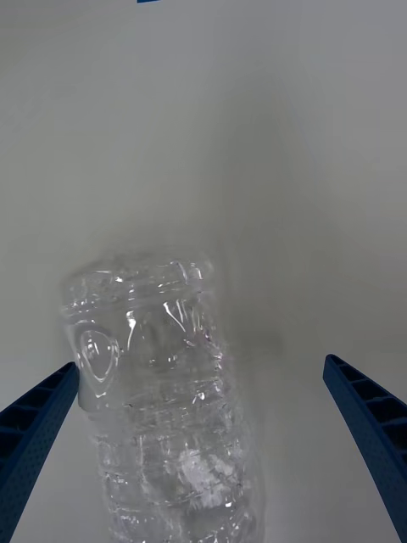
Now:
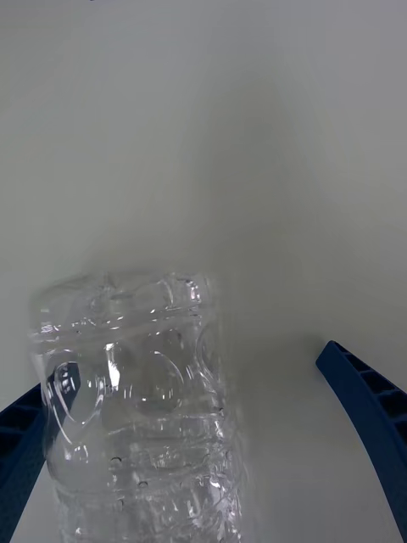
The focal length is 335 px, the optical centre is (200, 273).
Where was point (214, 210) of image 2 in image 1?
[244, 200]
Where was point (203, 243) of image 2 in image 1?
[234, 228]
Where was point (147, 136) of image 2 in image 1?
[187, 131]
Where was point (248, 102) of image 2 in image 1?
[279, 103]
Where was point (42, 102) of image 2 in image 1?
[92, 97]
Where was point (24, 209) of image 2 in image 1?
[73, 193]
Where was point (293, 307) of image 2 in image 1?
[312, 287]
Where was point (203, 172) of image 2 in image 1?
[235, 165]
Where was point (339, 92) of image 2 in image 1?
[360, 97]
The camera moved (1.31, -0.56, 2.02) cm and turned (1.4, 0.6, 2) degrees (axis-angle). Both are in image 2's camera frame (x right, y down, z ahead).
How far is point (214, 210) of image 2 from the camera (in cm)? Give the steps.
Match in image 1: (244, 200)
Lens distortion: small
Without the rotation = (244, 200) rotated by (-1.4, -0.6, -2) degrees = (238, 207)
Shift in x = 238 - 214 = 24 px
Pixels from centre = 238 - 200 = 38 px
Depth = (focal length * move right - pixels from centre * move ahead) / shift = (335 * 1.31 - 38 * 2.02) / 24 = (438.85 - 76.76) / 24 = 362.09 / 24 = 15.1 cm
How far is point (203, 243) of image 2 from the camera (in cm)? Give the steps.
Match in image 1: (234, 228)
Lens distortion: small
Without the rotation = (234, 228) rotated by (-1.4, -0.6, -2) degrees = (229, 235)
Shift in x = 229 - 203 = 26 px
Pixels from centre = 229 - 200 = 29 px
Depth = (focal length * move right - pixels from centre * move ahead) / shift = (335 * 1.31 - 29 * 2.02) / 26 = (438.85 - 58.58) / 26 = 380.27 / 26 = 14.6 cm
